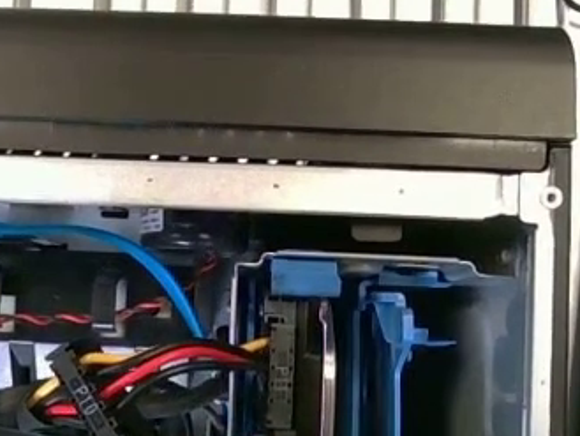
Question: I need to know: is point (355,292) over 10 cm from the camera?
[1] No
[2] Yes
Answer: 2

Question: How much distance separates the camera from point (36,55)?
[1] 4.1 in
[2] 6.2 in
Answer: 2

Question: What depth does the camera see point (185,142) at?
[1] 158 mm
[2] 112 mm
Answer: 1

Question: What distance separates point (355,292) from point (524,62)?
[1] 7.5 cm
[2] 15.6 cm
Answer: 1

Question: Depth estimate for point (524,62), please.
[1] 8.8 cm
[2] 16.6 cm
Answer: 2

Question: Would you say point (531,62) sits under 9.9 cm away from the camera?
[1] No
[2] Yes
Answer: 1

